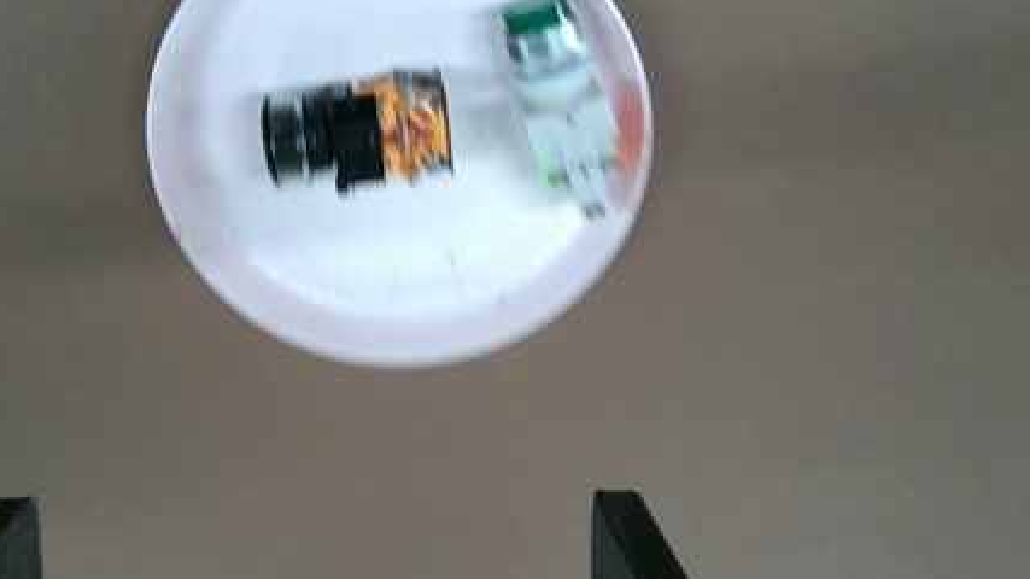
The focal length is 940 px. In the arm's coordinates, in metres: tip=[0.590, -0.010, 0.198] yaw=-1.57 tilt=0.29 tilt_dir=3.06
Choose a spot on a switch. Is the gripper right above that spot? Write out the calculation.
Switch: pixel (358, 131)
Where the gripper would land: (363, 146)
Gap right in the picture ≈ -0.002 m
Gap up in the picture ≈ 0.006 m
Picture right, in the arm's axes = (cos(yaw), sin(yaw)) = (cos(-1.57), sin(-1.57)) = (0.001, -1.000)
Picture up, in the arm's axes = (-sin(yaw), cos(yaw)) = (1.000, 0.001)
Move = gap right * picture right + gap up * picture up = -0.002 * (0.001, -1.000) + 0.006 * (1.000, 0.001) = (0.006, 0.002) m
Target = tip + move = (0.590, -0.010) + (0.006, 0.002) = (0.596, -0.008) m
Length of the move = sqrt(0.006^2 + 0.002^2) = 0.006 m
Lined up (within 0.02 m)? 0.006 < 0.02, so yes
